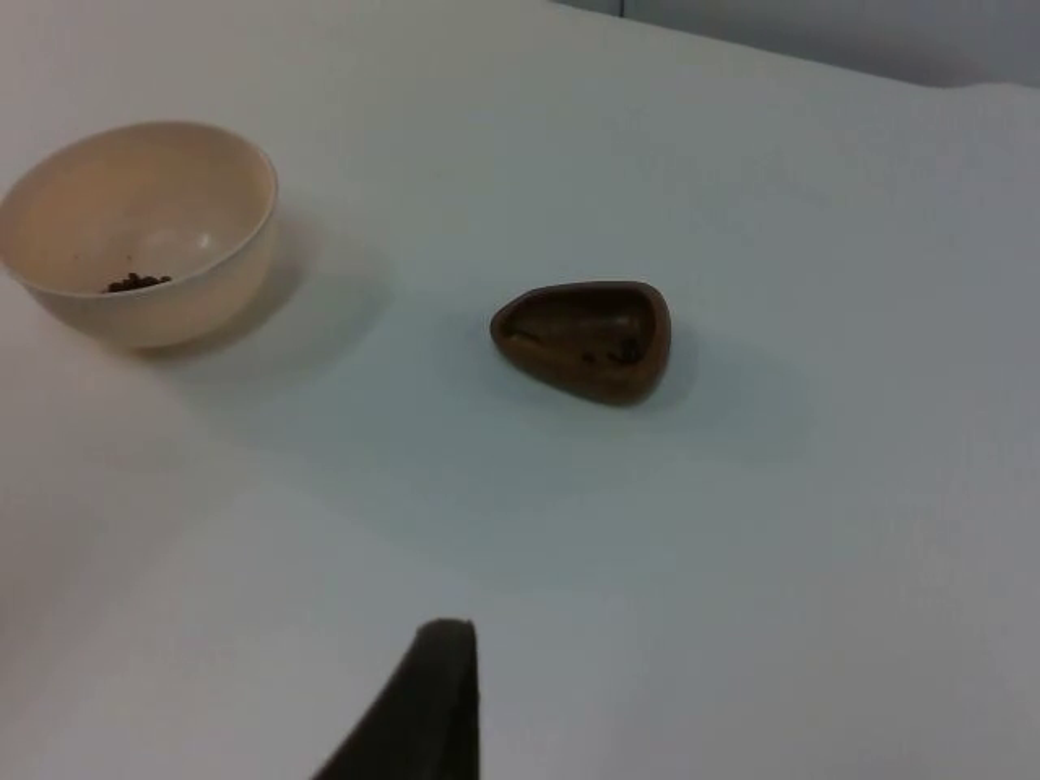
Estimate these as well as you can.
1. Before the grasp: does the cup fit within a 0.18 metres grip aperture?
Yes
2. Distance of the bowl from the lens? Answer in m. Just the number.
0.58
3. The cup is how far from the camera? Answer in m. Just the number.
0.53
